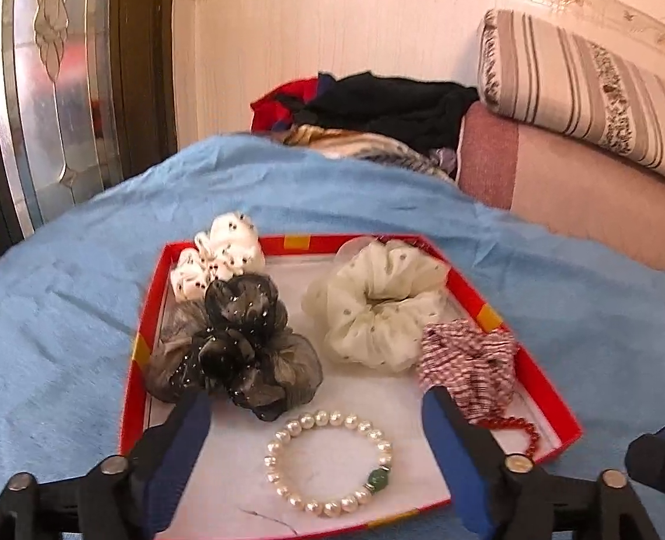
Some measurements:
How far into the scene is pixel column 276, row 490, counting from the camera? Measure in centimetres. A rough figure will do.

Approx. 16cm.

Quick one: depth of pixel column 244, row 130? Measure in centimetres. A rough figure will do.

Approx. 106cm.

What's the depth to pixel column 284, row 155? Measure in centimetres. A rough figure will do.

Approx. 62cm.

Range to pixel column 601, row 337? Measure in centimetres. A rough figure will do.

Approx. 29cm.

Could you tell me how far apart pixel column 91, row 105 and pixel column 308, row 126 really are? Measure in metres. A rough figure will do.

Approx. 0.59m.

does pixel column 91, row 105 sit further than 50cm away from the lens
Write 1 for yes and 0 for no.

1

